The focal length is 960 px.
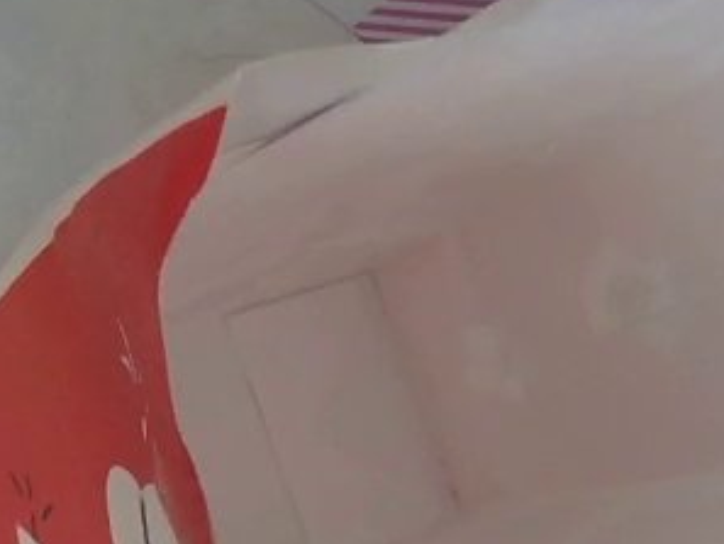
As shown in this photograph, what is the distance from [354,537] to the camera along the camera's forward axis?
1.244 ft

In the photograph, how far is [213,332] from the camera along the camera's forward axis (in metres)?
0.366

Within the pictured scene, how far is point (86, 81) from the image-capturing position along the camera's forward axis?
0.364 metres

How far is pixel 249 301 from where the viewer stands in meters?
0.372

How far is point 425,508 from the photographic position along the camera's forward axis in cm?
39.7

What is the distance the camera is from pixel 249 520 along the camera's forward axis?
1.174 ft

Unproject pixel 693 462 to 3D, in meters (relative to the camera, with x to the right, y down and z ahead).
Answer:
(0.101, 0.059, 0.308)

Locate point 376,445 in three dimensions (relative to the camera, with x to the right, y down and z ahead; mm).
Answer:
(6, 71, 393)

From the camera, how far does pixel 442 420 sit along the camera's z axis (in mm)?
402

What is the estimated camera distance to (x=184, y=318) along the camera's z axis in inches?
14.16

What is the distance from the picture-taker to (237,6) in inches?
16.18

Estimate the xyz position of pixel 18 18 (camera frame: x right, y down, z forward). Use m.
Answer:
(-0.128, -0.095, 0.355)
